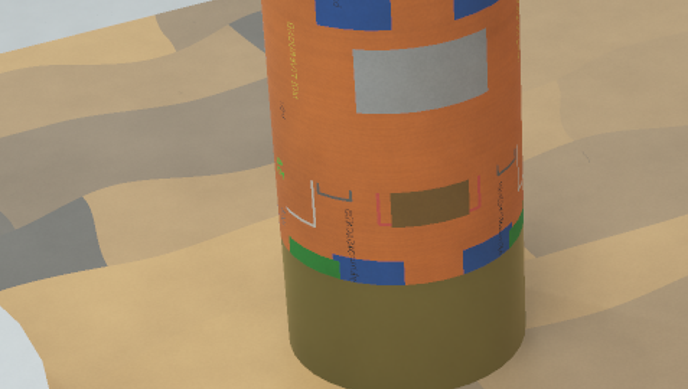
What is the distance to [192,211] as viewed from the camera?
770 mm

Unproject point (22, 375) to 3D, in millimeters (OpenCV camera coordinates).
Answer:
(-96, 54, 650)

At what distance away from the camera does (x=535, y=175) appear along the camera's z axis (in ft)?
2.56

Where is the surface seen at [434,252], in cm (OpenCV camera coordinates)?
(2.7, 1.7, 64.0)

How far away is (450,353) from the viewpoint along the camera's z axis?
2.163 feet

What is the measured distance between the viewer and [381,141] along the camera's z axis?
62.1 centimetres

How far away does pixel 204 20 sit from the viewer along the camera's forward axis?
35.79 inches

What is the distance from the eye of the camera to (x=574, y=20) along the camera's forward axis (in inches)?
34.97

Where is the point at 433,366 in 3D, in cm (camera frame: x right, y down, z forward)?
(2.7, 5.2, 66.0)

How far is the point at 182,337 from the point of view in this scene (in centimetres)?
70.0

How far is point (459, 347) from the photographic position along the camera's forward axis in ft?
2.16

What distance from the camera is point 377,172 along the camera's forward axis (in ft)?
2.05
